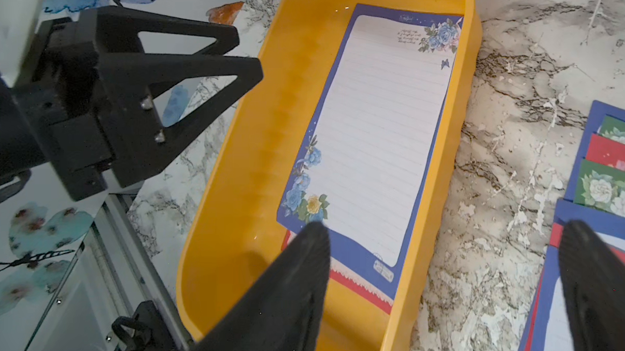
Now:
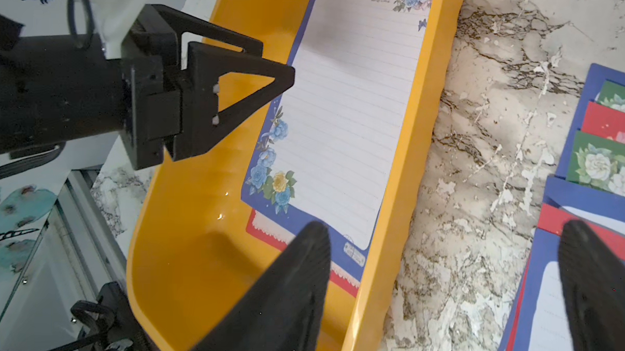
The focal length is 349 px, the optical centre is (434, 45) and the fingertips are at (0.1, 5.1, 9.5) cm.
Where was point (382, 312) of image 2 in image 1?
[409, 325]
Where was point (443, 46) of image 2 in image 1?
[465, 83]
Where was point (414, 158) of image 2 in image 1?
[441, 183]
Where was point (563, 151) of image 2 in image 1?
[570, 177]
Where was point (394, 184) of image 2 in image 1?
[424, 207]
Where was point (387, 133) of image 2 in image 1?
[413, 160]
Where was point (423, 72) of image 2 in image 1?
[451, 105]
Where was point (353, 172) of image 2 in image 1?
[382, 196]
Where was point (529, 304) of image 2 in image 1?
[543, 314]
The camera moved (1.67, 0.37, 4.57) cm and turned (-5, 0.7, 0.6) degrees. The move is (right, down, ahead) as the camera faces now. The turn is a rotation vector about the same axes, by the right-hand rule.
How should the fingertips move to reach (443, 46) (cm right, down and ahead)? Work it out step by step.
Match in image 1: (465, 83)
Lens distortion: small
With the camera's turn undone = (465, 83) rotated by (5, -0.7, -0.6) degrees = (461, 52)
Shift in x = 461 - 443 = 18 px
Pixels from centre = 461 - 434 = 27 px
Depth = (focal length × move right - pixels from centre × move ahead) / shift = (349 × 1.67 - 27 × 4.57) / 18 = (582.83 - 123.39) / 18 = 459.44 / 18 = 25.5 cm
Right of the camera = (x - centre x) × depth / focal length = (443 - 434) × 25.5 / 349 = 0.7 cm
Down from the camera = (y - centre y) × depth / focal length = (46 - 45) × 25.5 / 349 = 0.1 cm
From the fingertips = (right, down, depth) - fingertips = (0.7, 0.1, 25.5) - (0.1, 5.1, 9.5) = (0.6, -5.0, 16.0) cm
Between the fingers? no
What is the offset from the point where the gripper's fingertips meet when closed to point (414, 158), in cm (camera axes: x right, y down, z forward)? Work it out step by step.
Match in image 1: (441, 183)
Lens distortion: small
With the camera's turn undone = (441, 183) rotated by (5, -0.7, -0.6) degrees = (438, 149)
Shift in x = 438 - 414 = 24 px
Pixels from centre = 438 - 434 = 4 px
Depth = (focal length × move right - pixels from centre × move ahead) / shift = (349 × 1.67 - 4 × 4.57) / 24 = (582.83 - 18.28) / 24 = 564.55 / 24 = 23.5 cm
Right of the camera ≈ -1.3 cm
Down from the camera ≈ 7.1 cm
From the fingertips = (right, down, depth) - fingertips = (-1.3, 7.1, 23.5) - (0.1, 5.1, 9.5) = (-1.4, 2.0, 14.0) cm
Between the fingers? no
